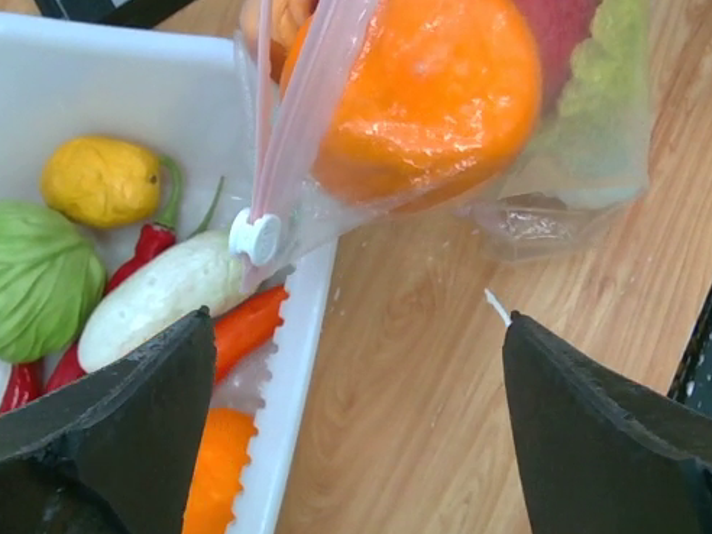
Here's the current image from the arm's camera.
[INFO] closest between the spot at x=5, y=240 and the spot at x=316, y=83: the spot at x=316, y=83
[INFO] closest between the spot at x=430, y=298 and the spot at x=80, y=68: the spot at x=80, y=68
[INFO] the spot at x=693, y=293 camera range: 38.4 cm
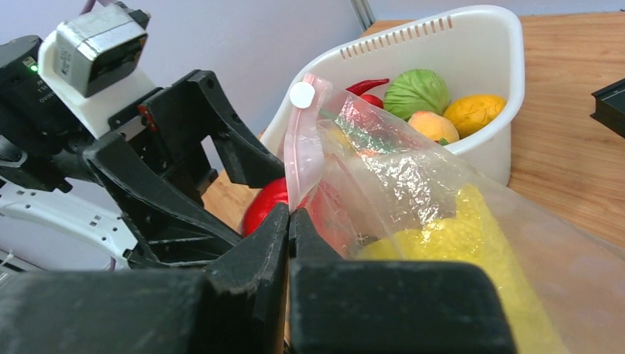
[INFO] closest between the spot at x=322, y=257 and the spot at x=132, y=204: the spot at x=322, y=257
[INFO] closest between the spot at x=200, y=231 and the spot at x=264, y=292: the spot at x=264, y=292
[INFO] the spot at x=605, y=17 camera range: 53.4 cm
